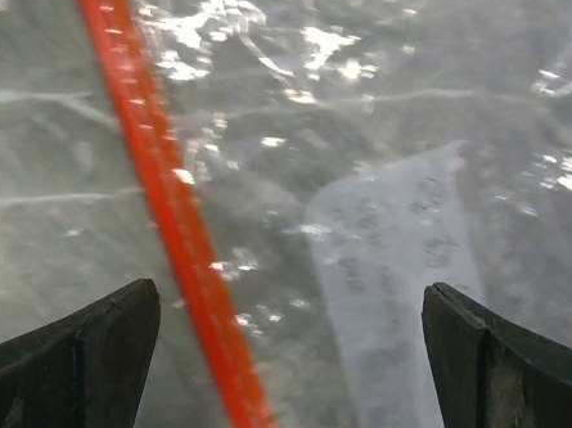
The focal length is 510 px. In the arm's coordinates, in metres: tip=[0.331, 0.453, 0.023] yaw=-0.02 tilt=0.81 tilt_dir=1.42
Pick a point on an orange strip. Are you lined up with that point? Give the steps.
Orange strip: at (243, 402)
Going straight down, the gripper lands at: (294, 279)
Error right in the image ~ -0.016 m
Error up in the image ~ -0.039 m
Image right, in the arm's axes = (cos(yaw), sin(yaw)) = (cos(-0.02), sin(-0.02)) = (1.000, -0.020)
Image up, in the arm's axes = (-sin(yaw), cos(yaw)) = (0.020, 1.000)
Move = error right * image right + error up * image up = -0.016 * (1.000, -0.020) + (-0.039) * (0.020, 1.000) = (-0.017, -0.039) m
Target = tip + move = (0.331, 0.453) + (-0.017, -0.039) = (0.314, 0.414) m
Length of the move = sqrt((-0.017)**2 + (-0.039)**2) = 0.043 m
Lined up (within 0.02 m)? 0.043 >= 0.02, so no
